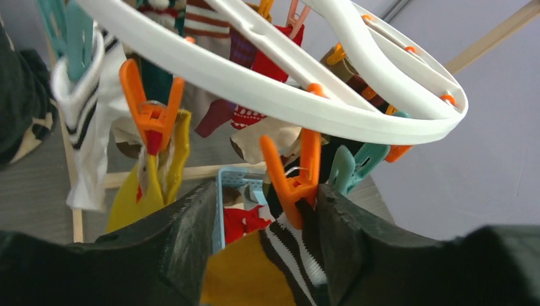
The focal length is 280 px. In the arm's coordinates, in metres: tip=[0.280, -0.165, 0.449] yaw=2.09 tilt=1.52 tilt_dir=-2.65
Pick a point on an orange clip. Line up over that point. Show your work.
Orange clip: at (297, 187)
Going straight down, the gripper lands at: (145, 302)
Offset right in the image ≈ 0.007 m
Offset up in the image ≈ -0.008 m, after correcting for the viewing angle (in raw pixels, the point is above the landing spot)
Image right, in the arm's axes = (cos(yaw), sin(yaw)) = (cos(2.09), sin(2.09)) = (-0.496, 0.868)
Image up, in the arm's axes = (-sin(yaw), cos(yaw)) = (-0.868, -0.496)
Move = offset right × image right + offset up × image up = 0.007 × (-0.496, 0.868) + (-0.008) × (-0.868, -0.496) = (0.003, 0.010) m
New position = tip + move = (0.280, -0.165) + (0.003, 0.010) = (0.283, -0.155) m
Length of the move = √(0.003² + 0.010²) = 0.010 m
Already lined up (within 0.02 m)? 0.010 < 0.02, so yes
